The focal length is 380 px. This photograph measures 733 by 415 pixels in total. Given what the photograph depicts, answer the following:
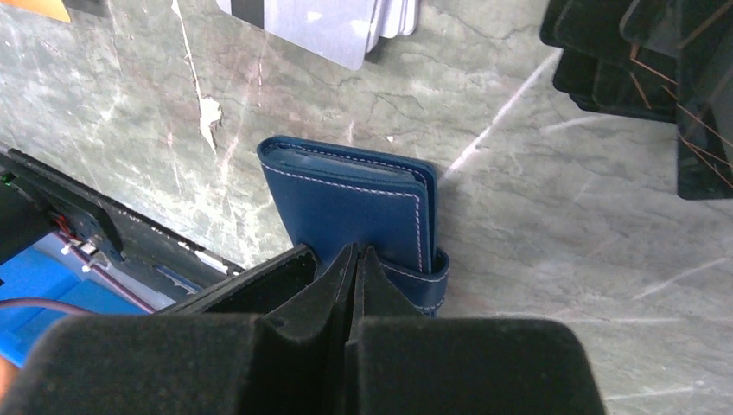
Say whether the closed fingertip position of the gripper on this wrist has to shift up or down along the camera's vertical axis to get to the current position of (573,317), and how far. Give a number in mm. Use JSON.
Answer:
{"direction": "down", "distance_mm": 26}

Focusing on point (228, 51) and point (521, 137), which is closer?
point (521, 137)

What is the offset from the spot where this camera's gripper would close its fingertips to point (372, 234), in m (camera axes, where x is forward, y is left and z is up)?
(0.001, -0.005, 0.007)

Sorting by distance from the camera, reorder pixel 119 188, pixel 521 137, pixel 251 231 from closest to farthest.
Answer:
1. pixel 521 137
2. pixel 251 231
3. pixel 119 188

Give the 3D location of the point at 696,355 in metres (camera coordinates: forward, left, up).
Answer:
(0.132, -0.115, -0.053)

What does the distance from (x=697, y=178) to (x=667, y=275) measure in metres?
0.046

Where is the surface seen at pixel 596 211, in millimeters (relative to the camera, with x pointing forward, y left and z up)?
(115, -69, -2)

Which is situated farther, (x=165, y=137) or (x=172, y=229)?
(x=172, y=229)

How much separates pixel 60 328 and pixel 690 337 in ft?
0.561

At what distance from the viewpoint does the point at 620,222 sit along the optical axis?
11.4 centimetres

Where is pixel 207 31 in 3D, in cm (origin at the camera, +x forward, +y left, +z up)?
(14.1, 6.3, 6.6)

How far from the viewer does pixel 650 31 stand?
0.075 meters

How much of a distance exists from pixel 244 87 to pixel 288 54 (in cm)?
3.1

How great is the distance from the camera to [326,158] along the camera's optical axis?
0.146m

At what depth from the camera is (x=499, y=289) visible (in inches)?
6.18

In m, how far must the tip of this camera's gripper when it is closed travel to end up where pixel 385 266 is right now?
0.013

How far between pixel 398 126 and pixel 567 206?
61 millimetres

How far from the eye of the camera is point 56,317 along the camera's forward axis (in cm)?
46.1

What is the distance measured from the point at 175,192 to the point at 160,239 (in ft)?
0.269

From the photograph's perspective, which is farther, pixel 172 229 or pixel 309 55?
pixel 172 229

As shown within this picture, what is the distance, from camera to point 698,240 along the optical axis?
0.106 meters

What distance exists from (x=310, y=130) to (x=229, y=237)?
0.126 meters

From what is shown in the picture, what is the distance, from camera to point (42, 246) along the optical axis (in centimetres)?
50.3

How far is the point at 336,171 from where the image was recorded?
14.2 cm

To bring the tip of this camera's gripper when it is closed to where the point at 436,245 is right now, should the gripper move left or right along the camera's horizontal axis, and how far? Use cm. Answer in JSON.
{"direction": "right", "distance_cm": 3.2}

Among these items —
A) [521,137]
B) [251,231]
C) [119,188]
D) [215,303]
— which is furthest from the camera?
[119,188]

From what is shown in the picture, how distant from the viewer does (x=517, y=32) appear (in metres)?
0.094
